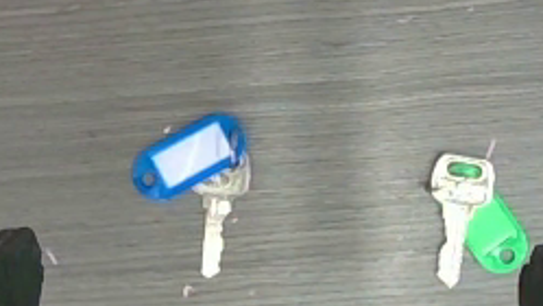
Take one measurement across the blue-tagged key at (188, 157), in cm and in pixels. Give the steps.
Actual size ≈ 4.8 cm
Opposite edges: (135, 184), (240, 131)
Apparent size = √((240 − 135)² + (184 − 131)²) = 118 px
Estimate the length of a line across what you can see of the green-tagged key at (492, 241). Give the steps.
Actual size ≈ 2.1 cm
Opposite edges: (474, 253), (518, 224)
Apparent size = √((518 − 474)² + (253 − 224)²) = 53 px
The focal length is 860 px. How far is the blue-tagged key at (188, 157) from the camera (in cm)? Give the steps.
Distance from the camera = focal length × actual size / apparent size = 860 × 4.8 / 118 = 35.0 cm
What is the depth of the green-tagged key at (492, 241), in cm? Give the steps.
Distance from the camera = focal length × actual size / apparent size = 860 × 2.1 / 53 = 34.1 cm
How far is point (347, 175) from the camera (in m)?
0.348
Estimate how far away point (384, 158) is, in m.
0.348
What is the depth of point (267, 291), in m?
0.347
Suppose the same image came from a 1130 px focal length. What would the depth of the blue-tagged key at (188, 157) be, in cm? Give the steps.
Distance from the camera = focal length × actual size / apparent size = 1130 × 4.8 / 118 = 46.0 cm
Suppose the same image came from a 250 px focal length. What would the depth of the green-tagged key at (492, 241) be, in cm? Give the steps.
Distance from the camera = focal length × actual size / apparent size = 250 × 2.1 / 53 = 9.9 cm
